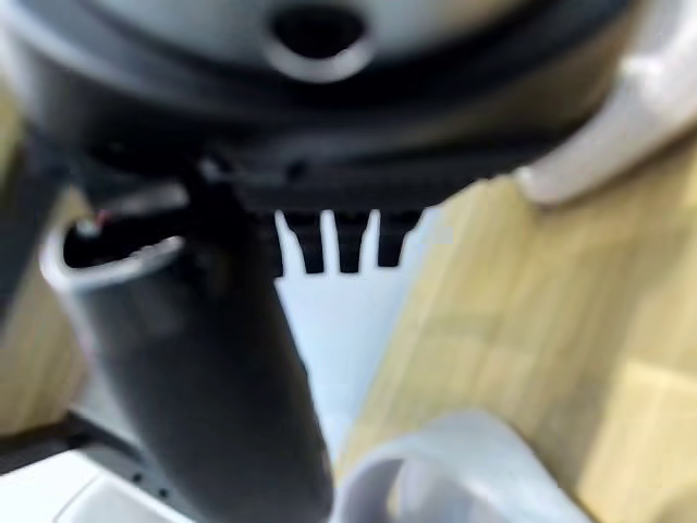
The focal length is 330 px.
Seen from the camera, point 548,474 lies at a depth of 12.4 cm.
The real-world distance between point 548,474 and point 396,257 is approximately 10.1 cm.
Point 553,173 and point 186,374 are 19.8 cm apart.
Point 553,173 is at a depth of 18.0 cm.
